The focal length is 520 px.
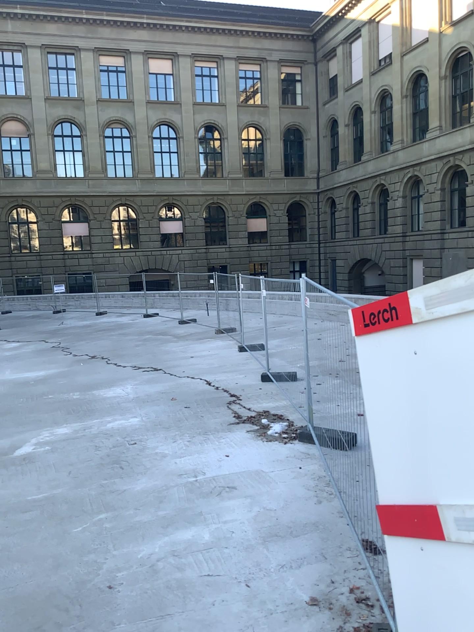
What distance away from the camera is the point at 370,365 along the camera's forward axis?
8.79 ft

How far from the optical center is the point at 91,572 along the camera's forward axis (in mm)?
3879

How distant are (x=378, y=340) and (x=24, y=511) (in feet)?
12.4

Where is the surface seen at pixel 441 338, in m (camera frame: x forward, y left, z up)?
(2.18, -0.86, -0.12)

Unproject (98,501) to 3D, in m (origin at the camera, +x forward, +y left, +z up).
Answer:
(4.88, 1.28, -1.80)

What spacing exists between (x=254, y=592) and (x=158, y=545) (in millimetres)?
939

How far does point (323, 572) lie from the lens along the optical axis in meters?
3.80

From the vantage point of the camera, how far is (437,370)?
87.0 inches

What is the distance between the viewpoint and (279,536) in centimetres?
427

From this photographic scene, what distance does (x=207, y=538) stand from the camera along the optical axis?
426 centimetres

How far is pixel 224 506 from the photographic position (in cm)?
474

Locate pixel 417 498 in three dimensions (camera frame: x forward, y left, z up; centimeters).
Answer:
(237, -82, -86)

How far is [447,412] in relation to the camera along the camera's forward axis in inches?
85.4

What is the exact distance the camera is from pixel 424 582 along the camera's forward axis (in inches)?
92.9
